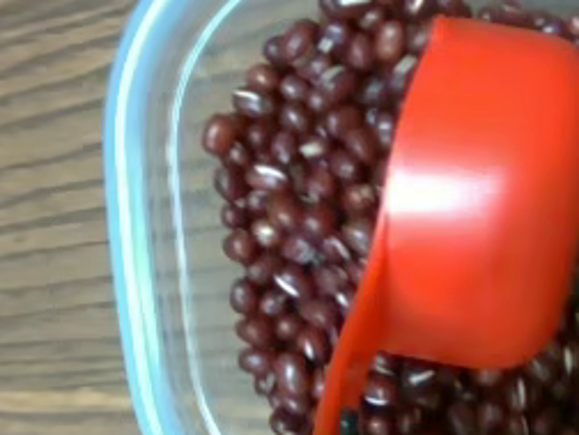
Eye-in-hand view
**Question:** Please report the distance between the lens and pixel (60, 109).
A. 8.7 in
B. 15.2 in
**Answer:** A.

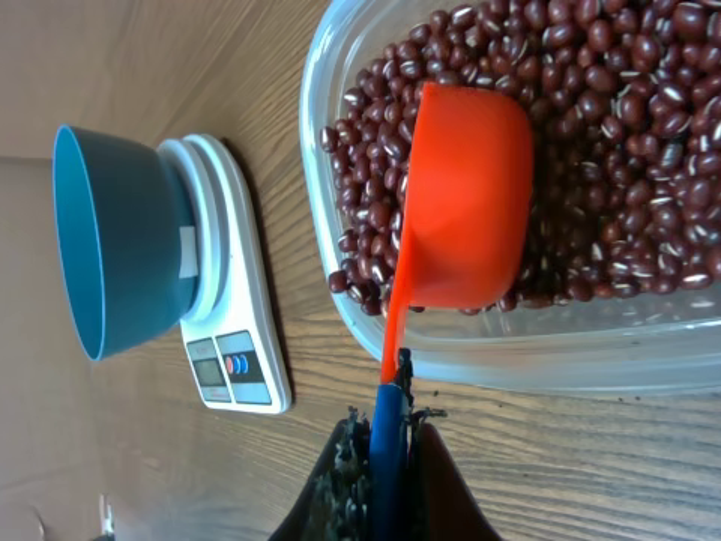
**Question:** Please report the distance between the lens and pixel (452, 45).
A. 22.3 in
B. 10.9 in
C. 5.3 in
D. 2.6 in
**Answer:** C.

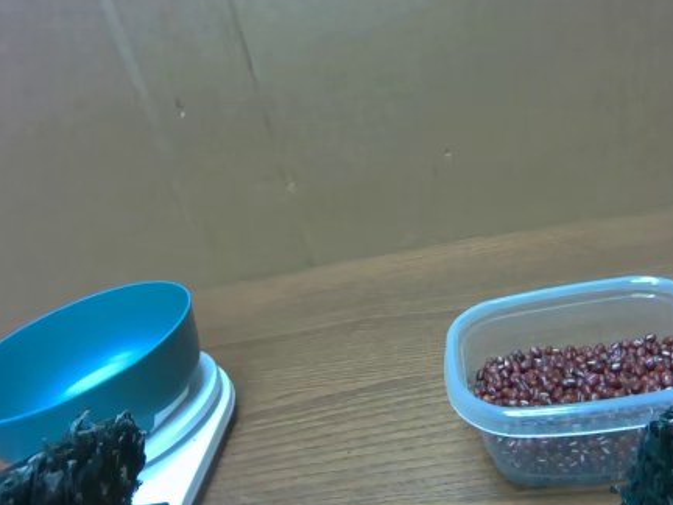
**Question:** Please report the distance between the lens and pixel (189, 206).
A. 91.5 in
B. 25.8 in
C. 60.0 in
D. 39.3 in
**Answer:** B.

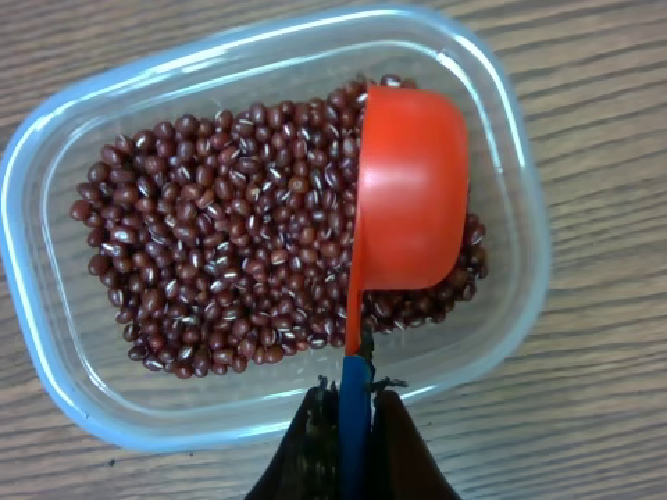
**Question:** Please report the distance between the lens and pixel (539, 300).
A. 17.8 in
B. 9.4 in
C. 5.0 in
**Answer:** C.

